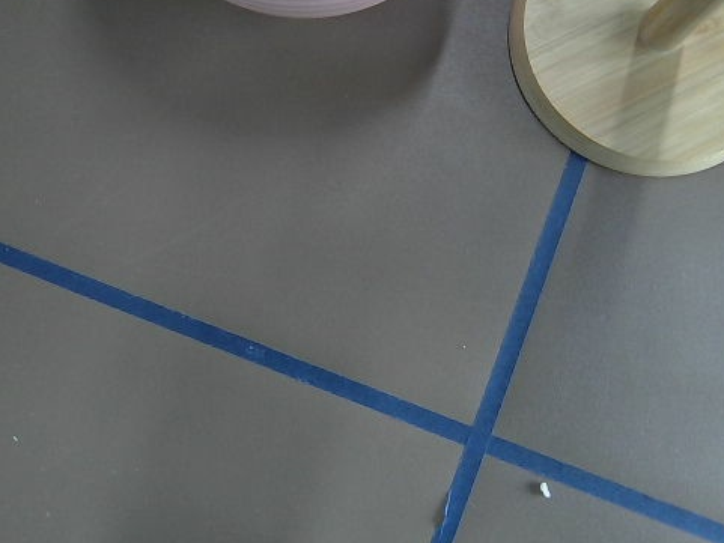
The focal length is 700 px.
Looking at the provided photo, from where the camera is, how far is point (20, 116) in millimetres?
365

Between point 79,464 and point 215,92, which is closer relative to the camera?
point 79,464

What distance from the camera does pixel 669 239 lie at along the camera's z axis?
370mm

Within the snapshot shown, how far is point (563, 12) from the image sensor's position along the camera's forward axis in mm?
373

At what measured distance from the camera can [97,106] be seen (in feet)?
1.204

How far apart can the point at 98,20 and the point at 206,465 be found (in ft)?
0.804

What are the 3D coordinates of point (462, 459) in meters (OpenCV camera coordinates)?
(0.050, 0.094, 0.349)

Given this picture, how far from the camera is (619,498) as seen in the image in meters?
0.350

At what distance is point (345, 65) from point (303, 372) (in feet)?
0.545

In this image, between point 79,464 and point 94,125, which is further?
point 94,125

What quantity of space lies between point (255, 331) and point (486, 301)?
0.394 feet

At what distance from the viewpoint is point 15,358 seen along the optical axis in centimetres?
34.7

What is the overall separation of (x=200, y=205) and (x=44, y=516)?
0.566 ft

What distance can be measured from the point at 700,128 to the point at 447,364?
181mm

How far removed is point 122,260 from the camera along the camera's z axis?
356 millimetres

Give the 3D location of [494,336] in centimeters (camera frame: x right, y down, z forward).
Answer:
(6.8, 3.3, 35.9)

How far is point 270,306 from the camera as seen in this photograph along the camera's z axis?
35.6 cm

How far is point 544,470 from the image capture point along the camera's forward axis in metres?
0.350

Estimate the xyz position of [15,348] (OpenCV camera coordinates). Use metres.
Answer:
(-0.176, 0.039, 0.347)

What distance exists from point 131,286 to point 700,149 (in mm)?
303
